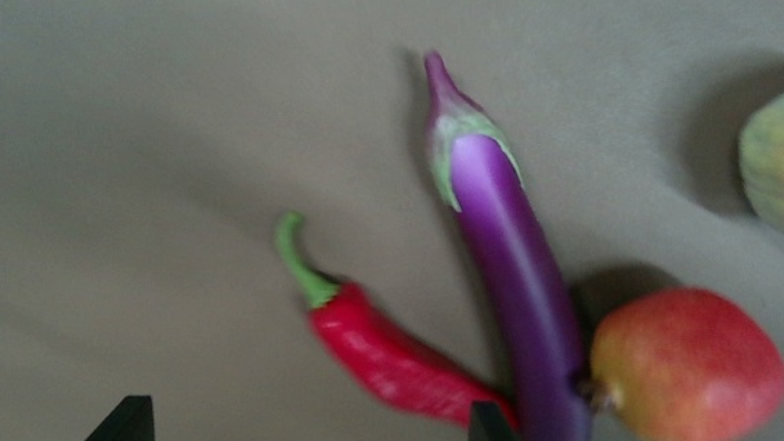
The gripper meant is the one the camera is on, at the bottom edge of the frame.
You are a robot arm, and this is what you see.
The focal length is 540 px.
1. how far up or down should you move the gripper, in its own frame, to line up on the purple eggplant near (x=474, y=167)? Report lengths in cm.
8.2 up
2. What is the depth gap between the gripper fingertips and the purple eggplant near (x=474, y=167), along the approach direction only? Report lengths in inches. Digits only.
3.5
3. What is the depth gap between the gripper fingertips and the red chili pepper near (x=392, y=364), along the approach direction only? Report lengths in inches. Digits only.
5.0
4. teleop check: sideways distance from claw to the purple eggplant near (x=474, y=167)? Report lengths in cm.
6.9 to the right
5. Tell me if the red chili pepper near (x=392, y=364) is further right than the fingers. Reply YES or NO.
YES
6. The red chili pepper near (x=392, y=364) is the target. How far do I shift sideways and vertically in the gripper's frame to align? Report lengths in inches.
1.4 to the right and 0.9 down
